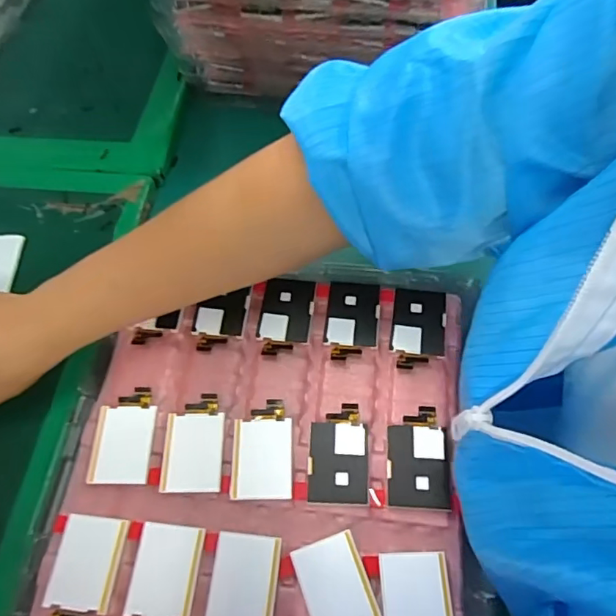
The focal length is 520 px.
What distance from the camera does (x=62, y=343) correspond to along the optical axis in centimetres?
30.1

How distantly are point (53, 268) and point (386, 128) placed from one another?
28.2cm

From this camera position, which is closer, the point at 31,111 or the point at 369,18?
the point at 369,18

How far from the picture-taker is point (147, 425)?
1.057ft

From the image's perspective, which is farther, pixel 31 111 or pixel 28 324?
pixel 31 111

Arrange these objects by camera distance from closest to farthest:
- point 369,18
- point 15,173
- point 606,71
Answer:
point 606,71 → point 369,18 → point 15,173

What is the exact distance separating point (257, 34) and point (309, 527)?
14.61 inches

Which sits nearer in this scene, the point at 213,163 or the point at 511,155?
the point at 511,155

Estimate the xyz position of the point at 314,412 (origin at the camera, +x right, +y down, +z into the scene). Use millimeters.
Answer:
(4, 65, 326)

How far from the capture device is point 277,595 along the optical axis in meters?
0.278

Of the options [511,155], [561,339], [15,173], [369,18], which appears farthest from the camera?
[15,173]

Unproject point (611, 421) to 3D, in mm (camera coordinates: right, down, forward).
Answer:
(131, 49, 226)

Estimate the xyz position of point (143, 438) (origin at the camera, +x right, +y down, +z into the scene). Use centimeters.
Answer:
(-10.0, 7.9, 31.9)

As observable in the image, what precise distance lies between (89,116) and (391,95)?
33.7 cm

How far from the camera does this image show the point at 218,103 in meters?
0.489

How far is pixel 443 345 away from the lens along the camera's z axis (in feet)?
1.111

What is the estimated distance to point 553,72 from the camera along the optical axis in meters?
0.210

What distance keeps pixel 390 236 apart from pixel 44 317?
0.201 m

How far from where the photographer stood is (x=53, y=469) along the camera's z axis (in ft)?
1.045

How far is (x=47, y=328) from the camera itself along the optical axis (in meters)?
0.297

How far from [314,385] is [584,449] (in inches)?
6.18

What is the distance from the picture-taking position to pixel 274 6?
0.405 meters

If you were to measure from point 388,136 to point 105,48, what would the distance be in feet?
1.302
